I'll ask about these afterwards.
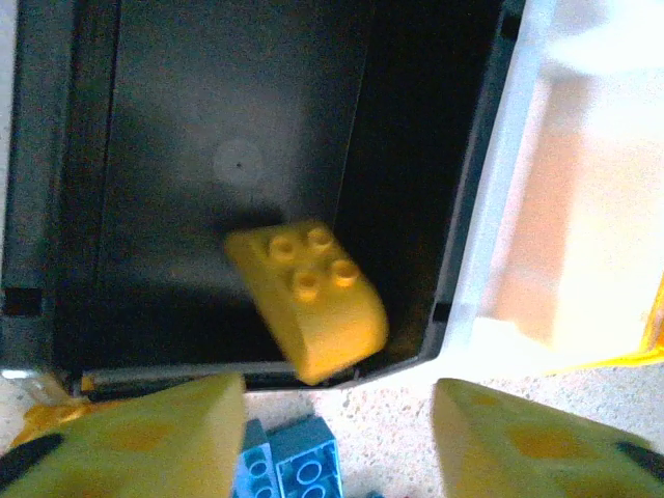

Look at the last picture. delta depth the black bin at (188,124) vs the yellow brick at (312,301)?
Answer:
2.2 cm
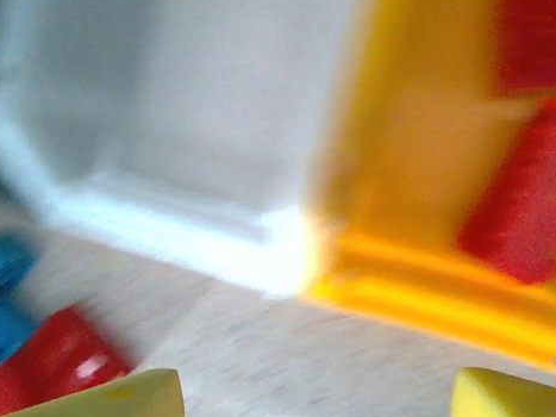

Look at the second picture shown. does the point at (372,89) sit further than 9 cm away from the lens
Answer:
yes
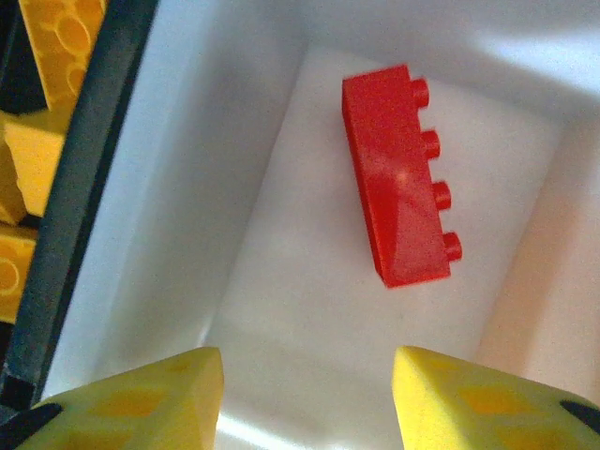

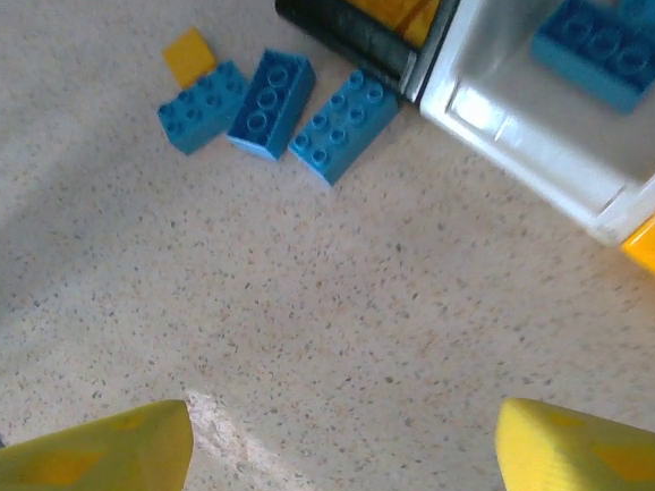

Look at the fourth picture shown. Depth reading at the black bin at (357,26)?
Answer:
25.4 cm
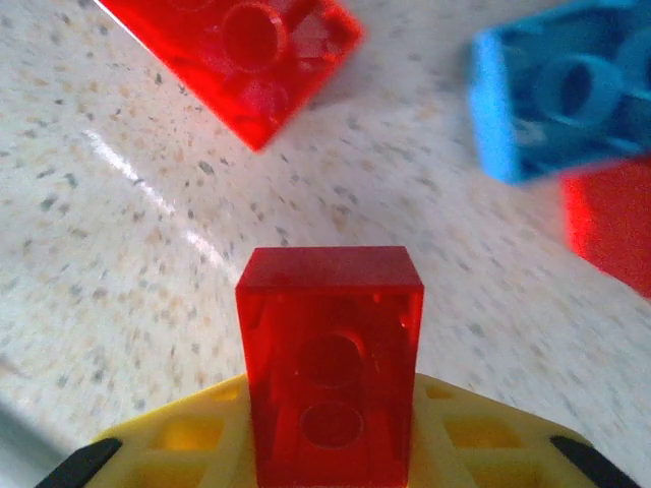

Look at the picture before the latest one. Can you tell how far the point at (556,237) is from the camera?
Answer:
23.4 cm
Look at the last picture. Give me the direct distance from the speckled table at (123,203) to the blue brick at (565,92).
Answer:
11.1 cm
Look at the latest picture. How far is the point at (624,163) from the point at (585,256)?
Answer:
3.2 cm
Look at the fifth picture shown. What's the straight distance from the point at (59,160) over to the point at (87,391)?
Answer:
7.7 cm
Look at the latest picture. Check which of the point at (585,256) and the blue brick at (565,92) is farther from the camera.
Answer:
the point at (585,256)
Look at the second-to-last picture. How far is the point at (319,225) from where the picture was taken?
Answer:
27.5 cm
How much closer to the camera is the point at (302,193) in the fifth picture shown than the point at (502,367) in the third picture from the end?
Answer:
2.7 cm
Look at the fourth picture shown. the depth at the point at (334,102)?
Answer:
26.8 cm
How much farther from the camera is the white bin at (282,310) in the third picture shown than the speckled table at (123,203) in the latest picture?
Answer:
3.3 cm
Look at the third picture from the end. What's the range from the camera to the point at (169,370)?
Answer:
7.6 cm
